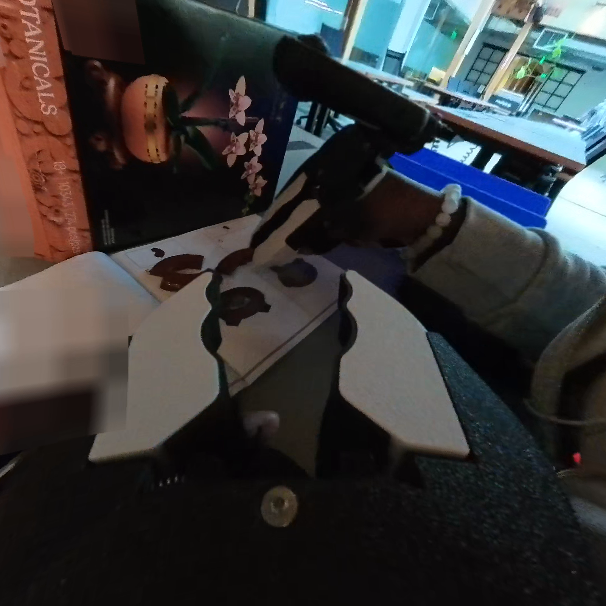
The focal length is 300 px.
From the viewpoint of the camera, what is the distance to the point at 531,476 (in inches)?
2.41

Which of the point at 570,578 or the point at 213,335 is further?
the point at 213,335

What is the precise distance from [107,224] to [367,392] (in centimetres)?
26.5

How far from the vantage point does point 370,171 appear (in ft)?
0.745

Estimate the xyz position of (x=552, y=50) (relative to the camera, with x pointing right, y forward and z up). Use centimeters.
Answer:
(384.6, 501.1, 396.2)

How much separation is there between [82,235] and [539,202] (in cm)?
61.4

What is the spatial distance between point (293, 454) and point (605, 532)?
0.162 m

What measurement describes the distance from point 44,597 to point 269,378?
0.185 meters

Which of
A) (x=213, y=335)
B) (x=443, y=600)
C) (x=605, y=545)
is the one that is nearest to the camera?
(x=443, y=600)

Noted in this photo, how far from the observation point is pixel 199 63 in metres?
0.225

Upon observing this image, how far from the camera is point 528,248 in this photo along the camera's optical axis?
0.245 metres

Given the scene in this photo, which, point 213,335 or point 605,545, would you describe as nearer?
point 213,335

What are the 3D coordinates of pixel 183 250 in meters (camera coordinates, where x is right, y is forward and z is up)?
(-0.124, 0.299, 0.053)

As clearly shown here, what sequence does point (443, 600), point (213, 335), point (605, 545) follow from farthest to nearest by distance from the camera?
point (605, 545)
point (213, 335)
point (443, 600)

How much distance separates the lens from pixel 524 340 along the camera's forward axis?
292 mm

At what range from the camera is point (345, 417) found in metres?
0.072

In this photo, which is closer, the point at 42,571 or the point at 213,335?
the point at 42,571

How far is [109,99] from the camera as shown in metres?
0.194

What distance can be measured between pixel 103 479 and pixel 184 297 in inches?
2.44

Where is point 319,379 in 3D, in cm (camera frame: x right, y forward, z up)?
(1.0, 23.7, -5.9)

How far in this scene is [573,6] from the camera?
4635 millimetres

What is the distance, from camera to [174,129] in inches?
9.50

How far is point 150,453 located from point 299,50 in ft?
0.702
